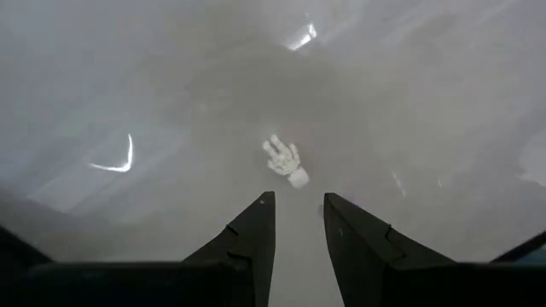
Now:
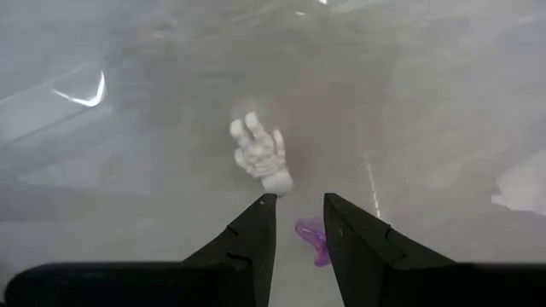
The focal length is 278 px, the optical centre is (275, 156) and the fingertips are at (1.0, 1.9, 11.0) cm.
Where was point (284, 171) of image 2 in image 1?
[301, 169]
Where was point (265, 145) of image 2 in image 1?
[285, 153]
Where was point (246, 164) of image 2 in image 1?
[275, 167]
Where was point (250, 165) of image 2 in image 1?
[278, 167]
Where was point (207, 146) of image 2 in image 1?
[242, 163]
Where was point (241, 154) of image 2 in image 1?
[271, 162]
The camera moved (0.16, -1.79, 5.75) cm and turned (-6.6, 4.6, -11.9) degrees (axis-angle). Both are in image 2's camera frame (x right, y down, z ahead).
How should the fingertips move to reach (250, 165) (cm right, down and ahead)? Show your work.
In image 1: (278, 167)
Lens distortion: small
Corrected for the turn = (278, 167) rotated by (6.6, -4.6, 11.9) degrees = (257, 133)
Parallax in y = 133 - 165 = -32 px
Pixels from centre = 133 - 156 = -23 px
Depth = (focal length * move down - pixels from centre * move ahead) / parallax = (278 * (-1.79) - (-23) * 5.75) / (-32) = (-497.62 - (-132.25)) / (-32) = -365.37 / (-32) = 11.4 cm
Right of the camera = (x - centre x) * depth / focal length = (250 - 275) * 11.4 / 278 = -1.0 cm
Down from the camera = (y - centre y) * depth / focal length = (165 - 156) * 11.4 / 278 = 0.4 cm
From the fingertips = (right, down, depth) - fingertips = (-1.0, 0.4, 11.4) - (1.0, 1.9, 11.0) = (-2.0, -1.5, 0.4) cm
Is that point where the fingertips would close? maybe
